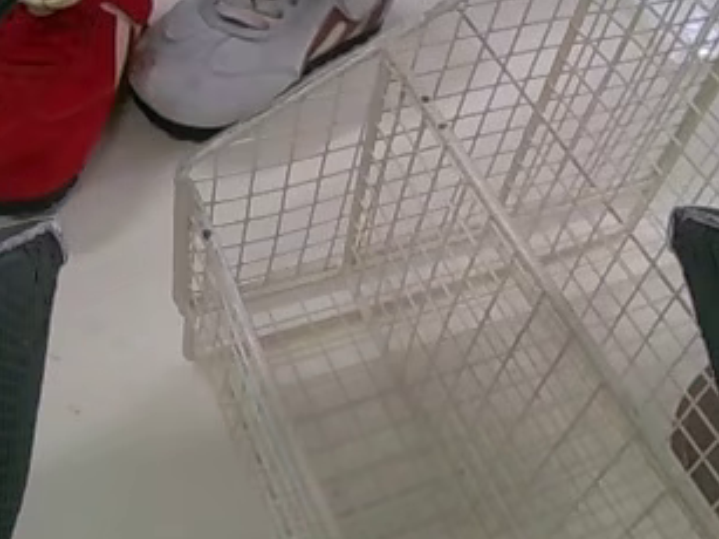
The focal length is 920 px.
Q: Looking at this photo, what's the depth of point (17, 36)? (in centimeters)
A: approximately 37.5 cm
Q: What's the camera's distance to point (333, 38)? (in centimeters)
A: approximately 43.5 cm
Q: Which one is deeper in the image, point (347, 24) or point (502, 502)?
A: point (347, 24)
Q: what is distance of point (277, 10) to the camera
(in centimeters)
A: approximately 42.0 cm
